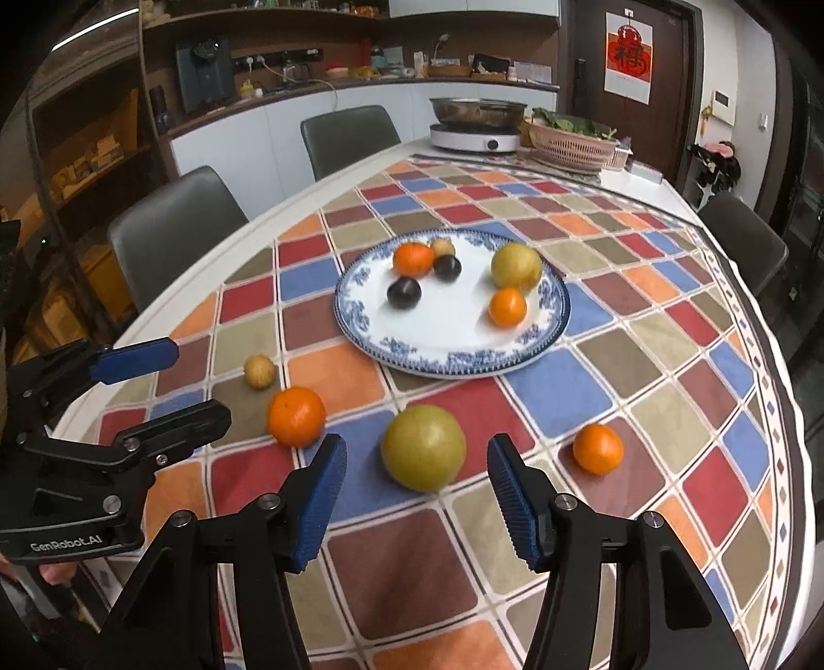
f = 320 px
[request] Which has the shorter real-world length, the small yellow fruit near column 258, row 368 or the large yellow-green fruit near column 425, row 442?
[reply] The small yellow fruit
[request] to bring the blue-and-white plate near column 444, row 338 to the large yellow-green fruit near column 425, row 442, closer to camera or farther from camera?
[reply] Closer
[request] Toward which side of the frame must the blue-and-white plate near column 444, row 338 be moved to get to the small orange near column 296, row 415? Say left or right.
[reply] Left
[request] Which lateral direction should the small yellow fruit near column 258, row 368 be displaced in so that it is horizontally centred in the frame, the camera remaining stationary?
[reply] Right
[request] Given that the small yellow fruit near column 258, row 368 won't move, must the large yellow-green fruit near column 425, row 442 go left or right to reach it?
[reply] Left
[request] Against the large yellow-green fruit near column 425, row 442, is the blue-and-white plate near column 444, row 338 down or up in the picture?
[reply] Up
